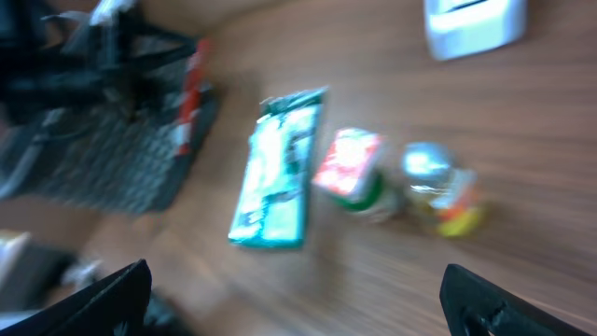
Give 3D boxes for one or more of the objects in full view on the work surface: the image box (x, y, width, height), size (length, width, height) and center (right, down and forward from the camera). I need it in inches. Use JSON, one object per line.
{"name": "small glass bottle", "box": [402, 142, 80, 95], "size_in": [1.9, 1.7, 6.5], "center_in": [5.5, 1.4, 11.2]}

